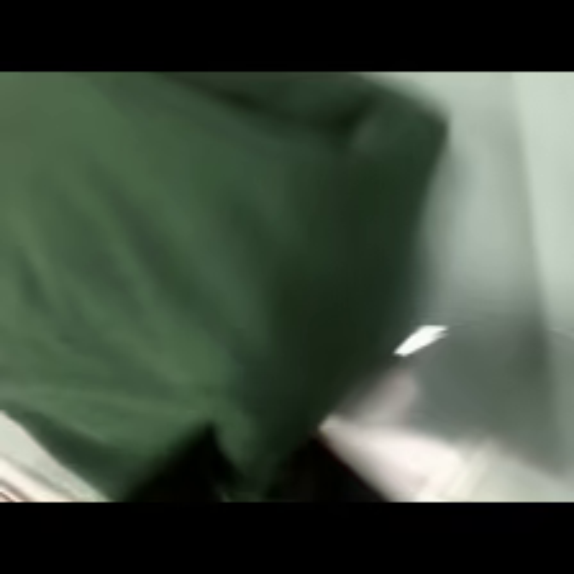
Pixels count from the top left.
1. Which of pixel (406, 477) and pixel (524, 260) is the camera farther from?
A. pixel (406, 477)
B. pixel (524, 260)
A
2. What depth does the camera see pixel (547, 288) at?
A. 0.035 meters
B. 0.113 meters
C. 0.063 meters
B
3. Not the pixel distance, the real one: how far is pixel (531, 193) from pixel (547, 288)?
0.019 meters
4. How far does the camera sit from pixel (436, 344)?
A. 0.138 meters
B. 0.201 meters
A
